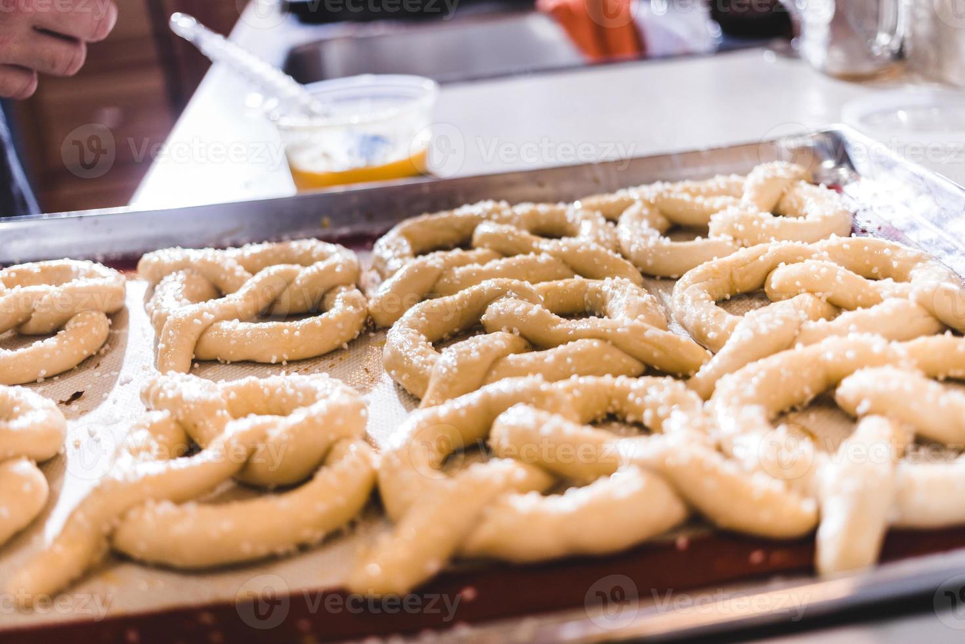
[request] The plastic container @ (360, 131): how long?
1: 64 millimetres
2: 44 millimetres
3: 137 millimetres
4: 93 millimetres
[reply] 4
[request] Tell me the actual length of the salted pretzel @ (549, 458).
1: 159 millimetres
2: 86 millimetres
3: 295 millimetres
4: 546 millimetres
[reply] 1
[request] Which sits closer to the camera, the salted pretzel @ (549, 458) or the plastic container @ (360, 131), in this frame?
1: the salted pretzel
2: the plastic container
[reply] 1
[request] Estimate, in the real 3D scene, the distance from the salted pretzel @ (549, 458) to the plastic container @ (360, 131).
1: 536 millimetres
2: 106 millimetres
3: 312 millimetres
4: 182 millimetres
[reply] 3
